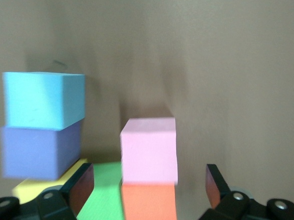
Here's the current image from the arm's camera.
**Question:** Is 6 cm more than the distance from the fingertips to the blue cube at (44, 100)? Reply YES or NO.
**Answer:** NO.

